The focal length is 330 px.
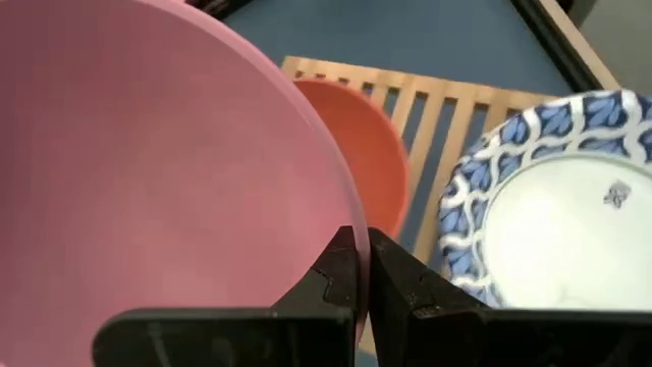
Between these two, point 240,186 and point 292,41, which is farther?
point 292,41

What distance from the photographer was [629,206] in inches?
8.96

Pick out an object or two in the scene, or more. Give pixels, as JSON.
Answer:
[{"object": "red bowl", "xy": [362, 153]}]

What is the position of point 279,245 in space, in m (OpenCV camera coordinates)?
(-0.018, 0.023, 0.128)

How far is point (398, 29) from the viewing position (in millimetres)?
462

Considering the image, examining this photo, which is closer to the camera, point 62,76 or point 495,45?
point 62,76

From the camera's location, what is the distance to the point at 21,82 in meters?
0.12

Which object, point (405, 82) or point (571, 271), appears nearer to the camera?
point (571, 271)

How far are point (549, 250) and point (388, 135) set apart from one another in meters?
0.14

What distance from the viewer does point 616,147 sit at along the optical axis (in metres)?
0.22

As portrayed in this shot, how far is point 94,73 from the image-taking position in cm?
11.5

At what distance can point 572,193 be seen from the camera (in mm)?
238

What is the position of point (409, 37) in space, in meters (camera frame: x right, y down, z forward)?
(0.114, -0.205, 0.456)

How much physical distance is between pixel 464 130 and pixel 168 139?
0.26m

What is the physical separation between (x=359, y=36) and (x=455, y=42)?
5.31 inches

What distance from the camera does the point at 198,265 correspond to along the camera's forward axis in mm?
140

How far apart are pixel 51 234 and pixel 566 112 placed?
0.29 meters

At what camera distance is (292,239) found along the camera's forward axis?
0.12m
